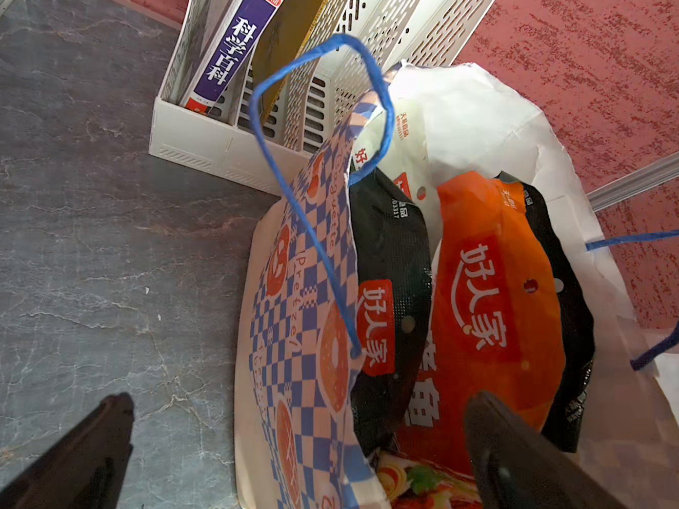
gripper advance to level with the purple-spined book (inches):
11.7
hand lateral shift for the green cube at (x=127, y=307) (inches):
not visible
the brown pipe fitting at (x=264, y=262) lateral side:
brown pipe fitting not found
